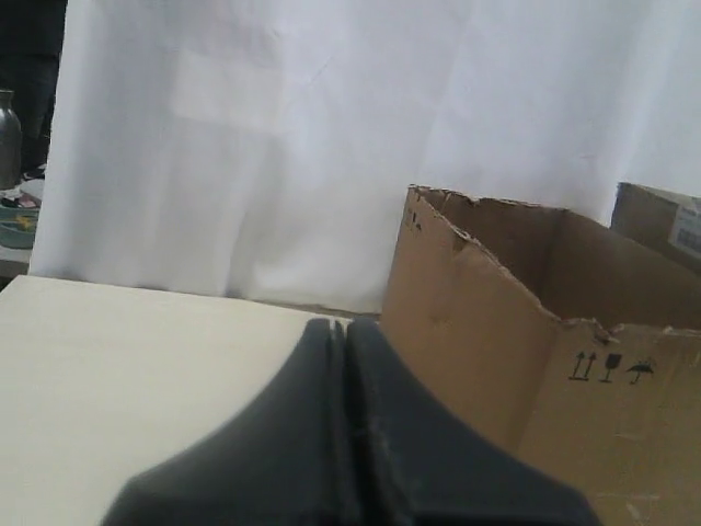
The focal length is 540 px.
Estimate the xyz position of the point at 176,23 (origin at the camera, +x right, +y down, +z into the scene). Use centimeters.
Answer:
(-17.9, -22.5, 56.8)

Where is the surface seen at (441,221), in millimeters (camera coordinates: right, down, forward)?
(89, -16, 510)

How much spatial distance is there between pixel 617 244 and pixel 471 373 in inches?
10.82

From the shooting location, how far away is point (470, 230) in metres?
0.66

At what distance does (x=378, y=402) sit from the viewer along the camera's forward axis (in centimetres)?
8.1

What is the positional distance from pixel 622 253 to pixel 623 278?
0.03 metres

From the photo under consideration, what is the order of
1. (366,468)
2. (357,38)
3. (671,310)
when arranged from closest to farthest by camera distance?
1. (366,468)
2. (671,310)
3. (357,38)

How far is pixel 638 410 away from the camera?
358 millimetres

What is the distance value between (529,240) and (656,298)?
0.581 feet

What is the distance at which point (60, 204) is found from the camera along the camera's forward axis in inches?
24.15

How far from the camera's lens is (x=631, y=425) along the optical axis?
0.36 metres

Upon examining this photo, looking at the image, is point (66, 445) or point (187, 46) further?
point (187, 46)

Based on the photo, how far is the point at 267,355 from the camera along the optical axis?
58.6 cm

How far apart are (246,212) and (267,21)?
21.7 centimetres

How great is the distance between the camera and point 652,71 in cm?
68.3

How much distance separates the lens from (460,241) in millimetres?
468

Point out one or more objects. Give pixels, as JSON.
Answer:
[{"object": "metal bottle", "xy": [9, 136]}]

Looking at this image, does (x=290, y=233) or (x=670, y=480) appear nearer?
(x=670, y=480)
